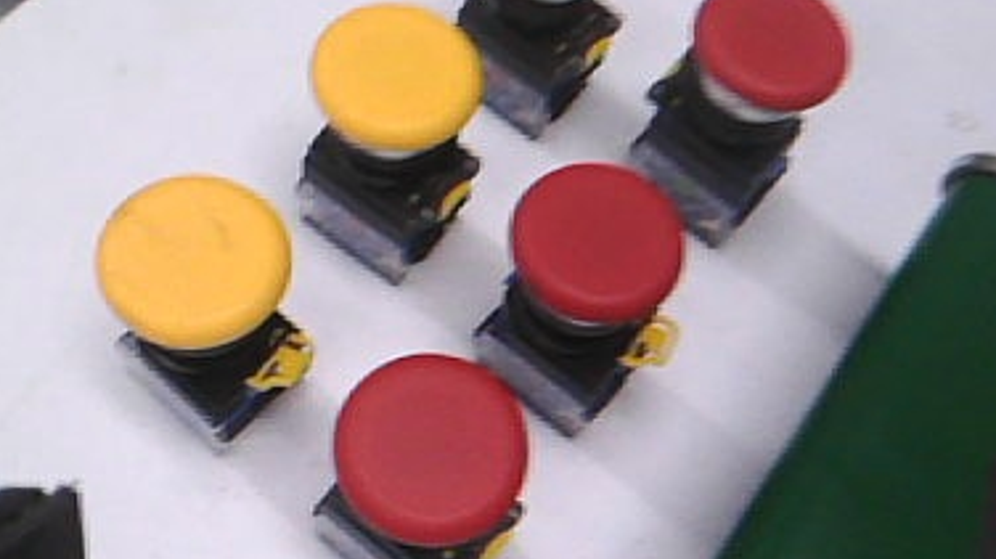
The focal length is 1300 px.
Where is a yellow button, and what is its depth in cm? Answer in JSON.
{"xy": [192, 258], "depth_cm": 26.0}
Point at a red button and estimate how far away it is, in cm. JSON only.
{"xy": [433, 443], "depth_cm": 24.9}
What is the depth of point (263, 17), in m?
0.374
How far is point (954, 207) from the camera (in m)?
0.303
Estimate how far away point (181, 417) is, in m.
0.315
